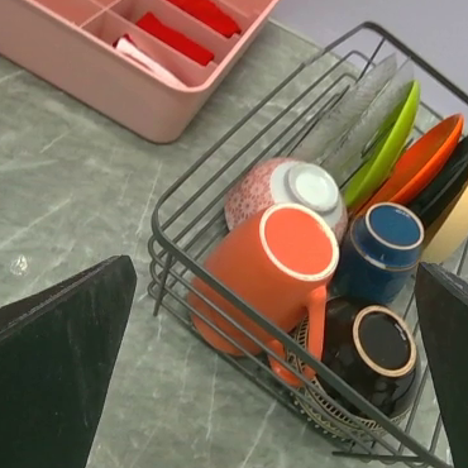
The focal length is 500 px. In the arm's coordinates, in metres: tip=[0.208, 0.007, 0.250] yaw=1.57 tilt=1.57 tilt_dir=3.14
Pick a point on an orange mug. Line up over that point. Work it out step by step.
Orange mug: pixel (276, 259)
Where the gripper would land: (116, 449)
Error right in the image ≈ 0.050 m
Error up in the image ≈ 0.086 m
Image right, in the arm's axes = (cos(yaw), sin(yaw)) = (cos(1.57), sin(1.57)) = (0.001, 1.000)
Image up, in the arm's axes = (-sin(yaw), cos(yaw)) = (-1.000, 0.001)
Move = error right × image right + error up × image up = 0.050 × (0.001, 1.000) + 0.086 × (-1.000, 0.001) = (-0.086, 0.050) m
Goal = tip + move = (0.208, 0.007) + (-0.086, 0.050) = (0.122, 0.057) m
Length of the move = √((-0.086)² + 0.050²) = 0.099 m
Lined up before the move (within 0.02 m)? 0.099 ≥ 0.02, so no
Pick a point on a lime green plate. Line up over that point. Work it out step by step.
Lime green plate: pixel (386, 152)
Where the gripper would land: (116, 449)
Error right in the image ≈ 0.153 m
Error up in the image ≈ 0.234 m
Image right, in the arm's axes = (cos(yaw), sin(yaw)) = (cos(1.57), sin(1.57)) = (0.001, 1.000)
Image up, in the arm's axes = (-sin(yaw), cos(yaw)) = (-1.000, 0.001)
Move = error right × image right + error up × image up = 0.153 × (0.001, 1.000) + 0.234 × (-1.000, 0.001) = (-0.234, 0.153) m
Goal = tip + move = (0.208, 0.007) + (-0.234, 0.153) = (-0.026, 0.160) m
Length of the move = √((-0.234)² + 0.153²) = 0.280 m
Lined up before the move (within 0.02 m)? 0.280 ≥ 0.02, so no
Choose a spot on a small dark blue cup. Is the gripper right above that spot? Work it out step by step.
Small dark blue cup: pixel (380, 252)
Where the gripper would land: (116, 449)
Error right in the image ≈ 0.152 m
Error up in the image ≈ 0.143 m
Image right, in the arm's axes = (cos(yaw), sin(yaw)) = (cos(1.57), sin(1.57)) = (0.001, 1.000)
Image up, in the arm's axes = (-sin(yaw), cos(yaw)) = (-1.000, 0.001)
Move = error right × image right + error up × image up = 0.152 × (0.001, 1.000) + 0.143 × (-1.000, 0.001) = (-0.143, 0.152) m
Goal = tip + move = (0.208, 0.007) + (-0.143, 0.152) = (0.065, 0.159) m
Length of the move = √((-0.143)² + 0.152²) = 0.209 m
Lined up (within 0.02 m)? 0.209 ≥ 0.02, so no
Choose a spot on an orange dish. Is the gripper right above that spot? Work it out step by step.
Orange dish: pixel (437, 152)
Where the gripper would land: (116, 449)
Error right in the image ≈ 0.188 m
Error up in the image ≈ 0.230 m
Image right, in the arm's axes = (cos(yaw), sin(yaw)) = (cos(1.57), sin(1.57)) = (0.001, 1.000)
Image up, in the arm's axes = (-sin(yaw), cos(yaw)) = (-1.000, 0.001)
Move = error right × image right + error up × image up = 0.188 × (0.001, 1.000) + 0.230 × (-1.000, 0.001) = (-0.230, 0.188) m
Goal = tip + move = (0.208, 0.007) + (-0.230, 0.188) = (-0.022, 0.195) m
Length of the move = √((-0.230)² + 0.188²) = 0.297 m
Lined up (within 0.02 m)? 0.297 ≥ 0.02, so no
